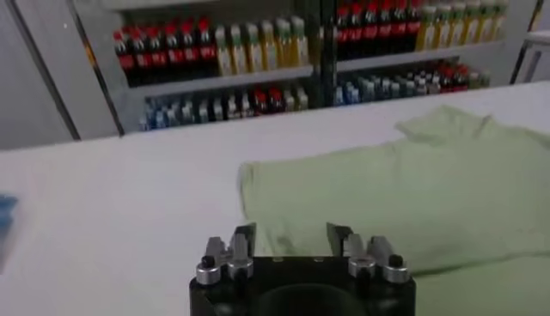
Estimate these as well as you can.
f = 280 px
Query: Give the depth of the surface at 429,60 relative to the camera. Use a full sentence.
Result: In this image, the depth of the surface at 429,60 is roughly 63.9 inches.
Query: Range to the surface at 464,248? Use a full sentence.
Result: From the viewpoint of this photo, the surface at 464,248 is 13.2 inches away.
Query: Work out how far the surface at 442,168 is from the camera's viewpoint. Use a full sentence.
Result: The scene depth at the surface at 442,168 is 18.3 inches.
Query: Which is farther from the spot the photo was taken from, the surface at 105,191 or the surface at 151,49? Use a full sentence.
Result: Between the surface at 105,191 and the surface at 151,49, the more distant from the lens is the surface at 151,49.
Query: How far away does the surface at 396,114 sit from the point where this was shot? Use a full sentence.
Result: The scene depth at the surface at 396,114 is 25.5 inches.
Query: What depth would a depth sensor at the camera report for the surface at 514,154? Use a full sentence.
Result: From where the picture was taken, the surface at 514,154 is about 19.0 inches away.
